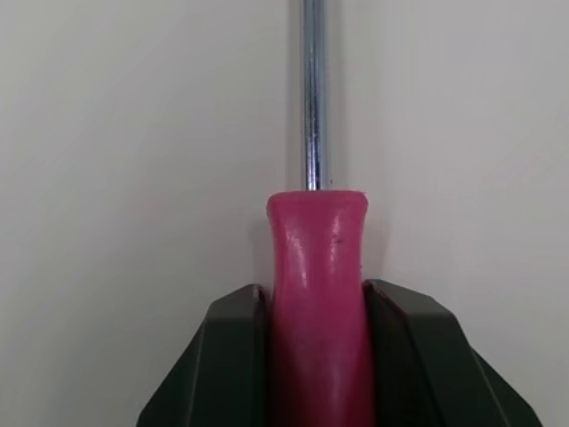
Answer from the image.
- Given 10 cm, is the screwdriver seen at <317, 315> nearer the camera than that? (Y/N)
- Y
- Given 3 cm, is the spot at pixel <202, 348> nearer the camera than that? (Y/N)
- N
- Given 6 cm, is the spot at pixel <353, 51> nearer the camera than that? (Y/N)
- N
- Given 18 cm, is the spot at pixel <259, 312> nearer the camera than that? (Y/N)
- Y
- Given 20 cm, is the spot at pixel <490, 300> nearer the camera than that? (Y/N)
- Y
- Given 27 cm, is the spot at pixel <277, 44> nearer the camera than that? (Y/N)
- Y
